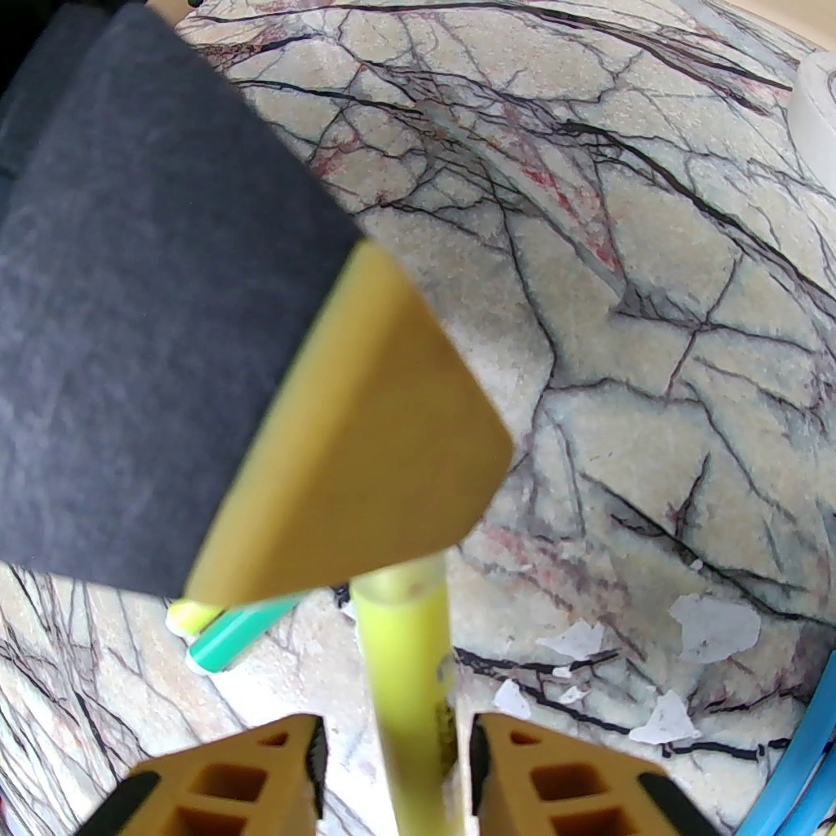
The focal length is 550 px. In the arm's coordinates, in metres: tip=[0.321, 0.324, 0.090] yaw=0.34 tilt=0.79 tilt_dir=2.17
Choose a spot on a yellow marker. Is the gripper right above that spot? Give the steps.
Yellow marker: at (400, 602)
Where the gripper would land: (414, 695)
Offset right in the image ≈ 0.002 m
Offset up in the image ≈ 0.018 m
Image right, in the arm's axes = (cos(yaw), sin(yaw)) = (cos(0.34), sin(0.34)) = (0.943, 0.333)
Image up, in the arm's axes = (-sin(yaw), cos(yaw)) = (-0.333, 0.943)
Move = offset right * image right + offset up * image up = 0.002 * (0.943, 0.333) + 0.018 * (-0.333, 0.943) = (-0.004, 0.018) m
New position = tip + move = (0.321, 0.324) + (-0.004, 0.018) = (0.317, 0.342) m
Distance to move = sqrt((-0.004)^2 + 0.018^2) = 0.018 m
Lined up (within 0.02 m)? 0.018 < 0.02, so yes
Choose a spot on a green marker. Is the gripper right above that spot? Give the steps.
Green marker: at (229, 637)
Where the gripper would land: (414, 695)
Offset right in the image ≈ -0.089 m
Offset up in the image ≈ -0.002 m
Image right, in the arm's axes = (cos(yaw), sin(yaw)) = (cos(0.34), sin(0.34)) = (0.943, 0.333)
Image up, in the arm's axes = (-sin(yaw), cos(yaw)) = (-0.333, 0.943)
Move = offset right * image right + offset up * image up = -0.089 * (0.943, 0.333) + (-0.002) * (-0.333, 0.943) = (-0.083, -0.032) m
New position = tip + move = (0.321, 0.324) + (-0.083, -0.032) = (0.238, 0.292) m
Distance to move = sqrt((-0.083)^2 + (-0.032)^2) = 0.089 m
Lined up (within 0.02 m)? 0.089 >= 0.02, so no
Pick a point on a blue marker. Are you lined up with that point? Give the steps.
Blue marker: at (802, 753)
Where the gripper would land: (414, 695)
Offset right in the image ≈ 0.121 m
Offset up in the image ≈ -0.054 m
Image right, in the arm's axes = (cos(yaw), sin(yaw)) = (cos(0.34), sin(0.34)) = (0.943, 0.333)
Image up, in the arm's axes = (-sin(yaw), cos(yaw)) = (-0.333, 0.943)
Move = offset right * image right + offset up * image up = 0.121 * (0.943, 0.333) + (-0.054) * (-0.333, 0.943) = (0.132, -0.011) m
New position = tip + move = (0.321, 0.324) + (0.132, -0.011) = (0.453, 0.313) m
Distance to move = sqrt(0.132^2 + (-0.011)^2) = 0.132 m
Lined up (within 0.02 m)? 0.132 >= 0.02, so no
